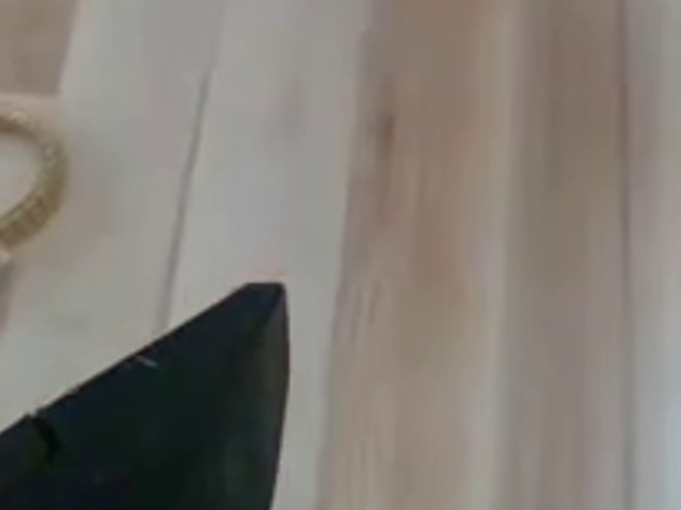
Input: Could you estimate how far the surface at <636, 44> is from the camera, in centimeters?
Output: 30.4 centimeters
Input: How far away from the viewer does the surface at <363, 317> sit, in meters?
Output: 0.286 meters
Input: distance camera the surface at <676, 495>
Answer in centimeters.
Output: 26.4 centimeters
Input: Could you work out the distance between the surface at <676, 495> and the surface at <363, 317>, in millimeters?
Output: 91 millimeters
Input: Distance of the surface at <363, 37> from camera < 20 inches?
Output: yes
